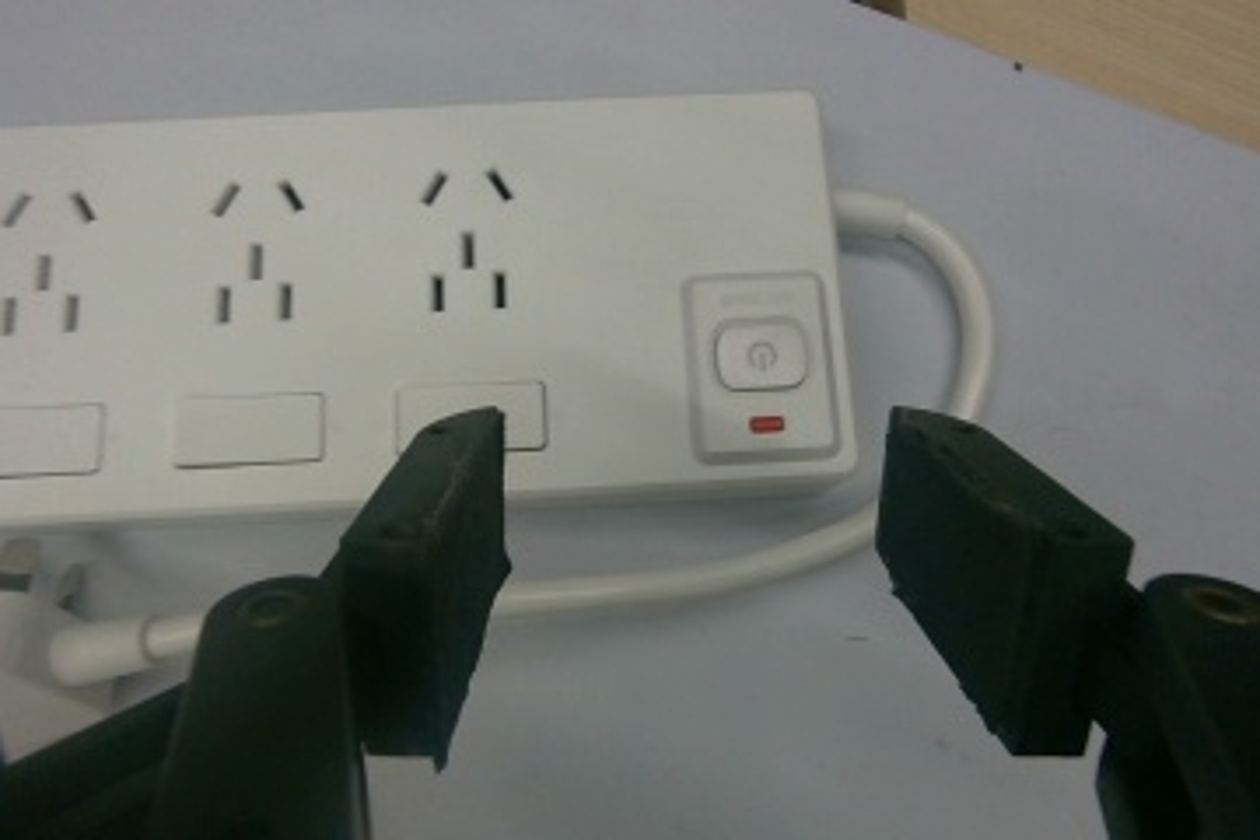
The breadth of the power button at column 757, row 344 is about eighteen millimetres.
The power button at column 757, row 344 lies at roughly one hundred fifty-one millimetres from the camera.
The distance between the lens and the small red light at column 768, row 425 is one hundred forty-eight millimetres.
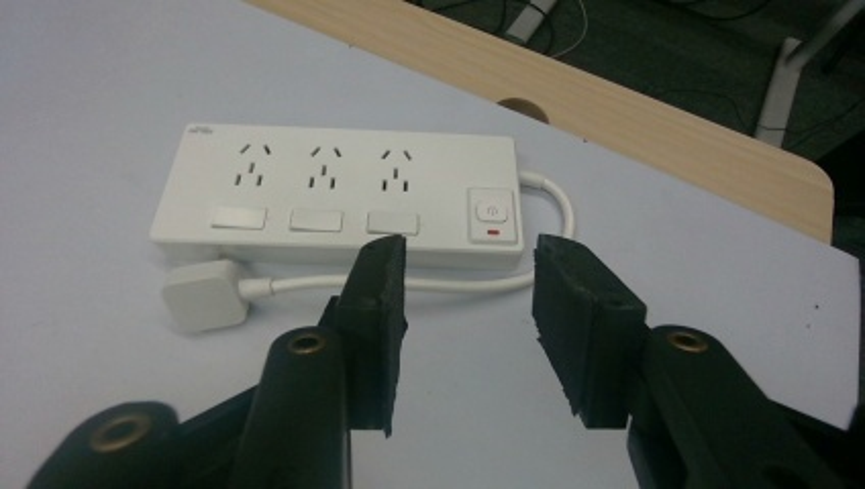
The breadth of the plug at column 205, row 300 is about thirty-seven millimetres.
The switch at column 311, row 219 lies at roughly two hundred fifty-six millimetres from the camera.
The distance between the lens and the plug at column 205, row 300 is two hundred thirty-one millimetres.
